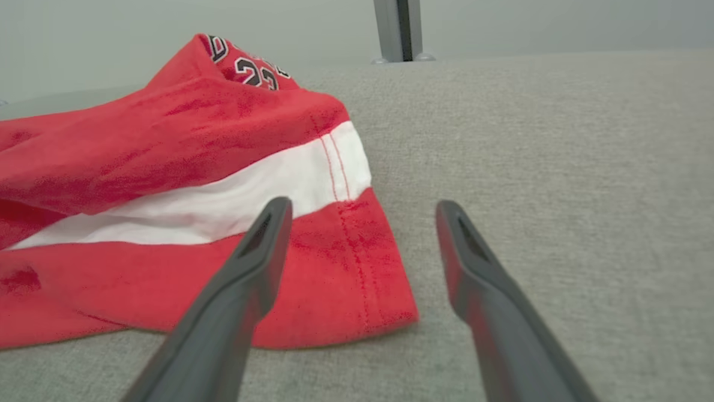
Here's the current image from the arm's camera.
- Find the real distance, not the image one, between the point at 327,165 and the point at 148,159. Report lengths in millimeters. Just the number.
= 80
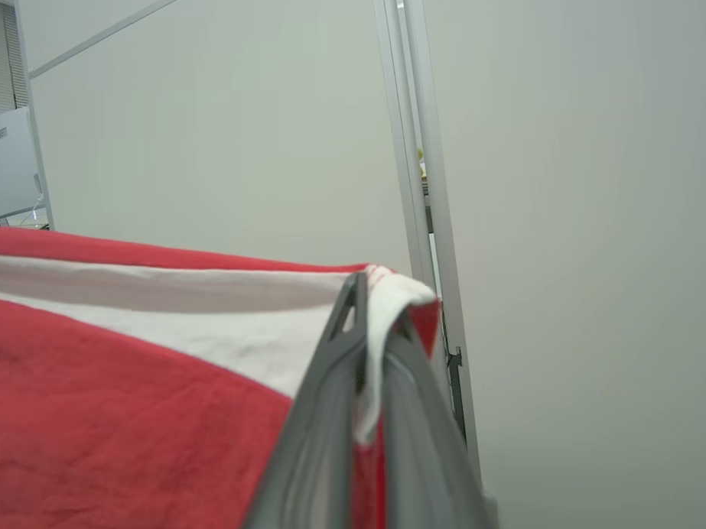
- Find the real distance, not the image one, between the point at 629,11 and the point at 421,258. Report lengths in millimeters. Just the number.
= 463
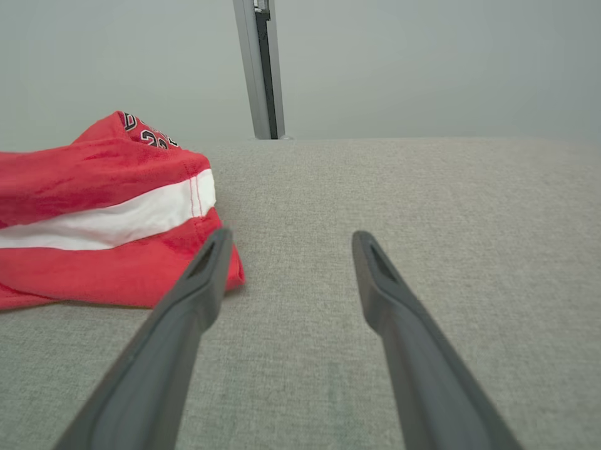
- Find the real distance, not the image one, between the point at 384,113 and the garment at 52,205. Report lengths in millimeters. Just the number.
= 593
